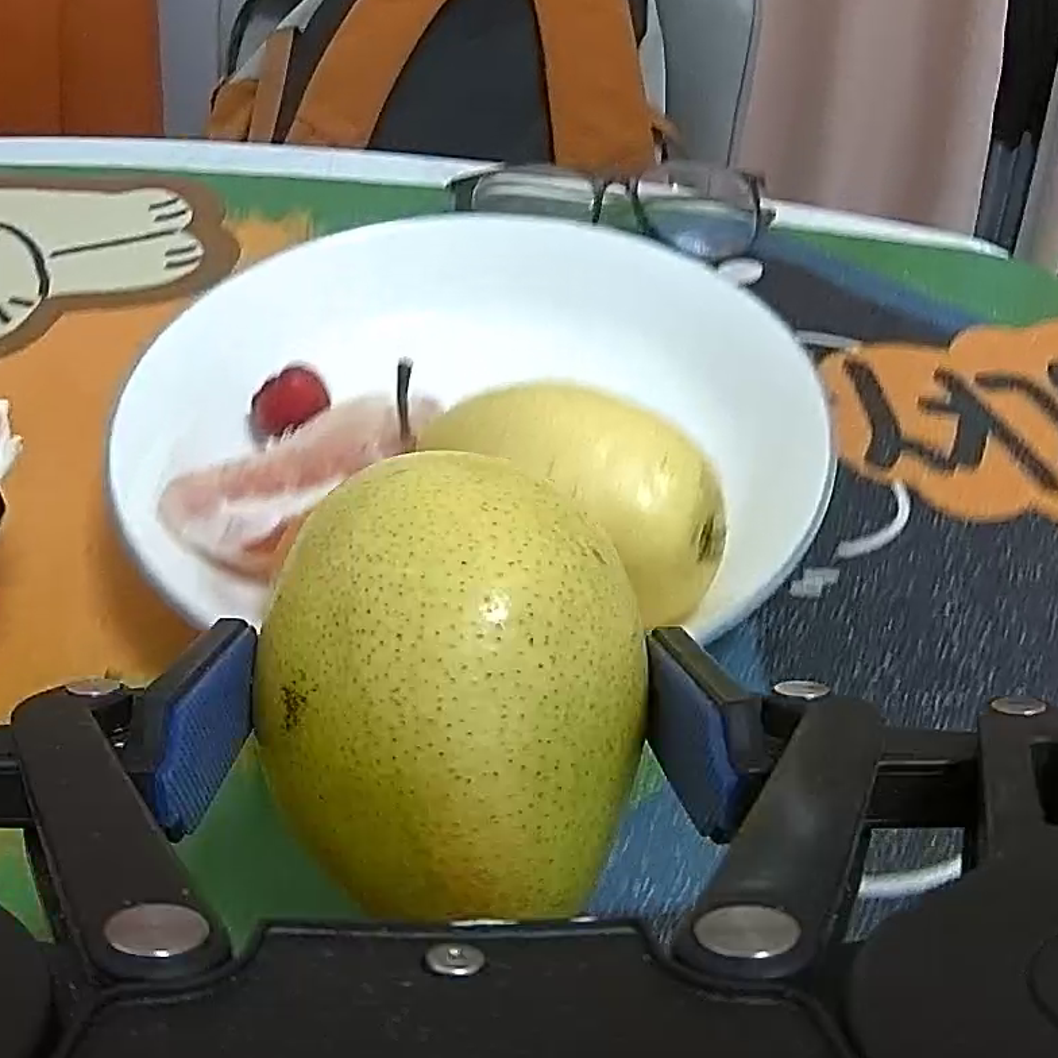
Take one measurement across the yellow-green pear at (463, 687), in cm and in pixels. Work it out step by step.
Physical size ≈ 5.0 cm
Opposite edges: (256, 678), (645, 696)
Size in pixels = √((645 - 256)² + (696 - 678)²) = 389 px
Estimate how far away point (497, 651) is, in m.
0.114
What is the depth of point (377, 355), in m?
0.342
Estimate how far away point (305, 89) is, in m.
0.711
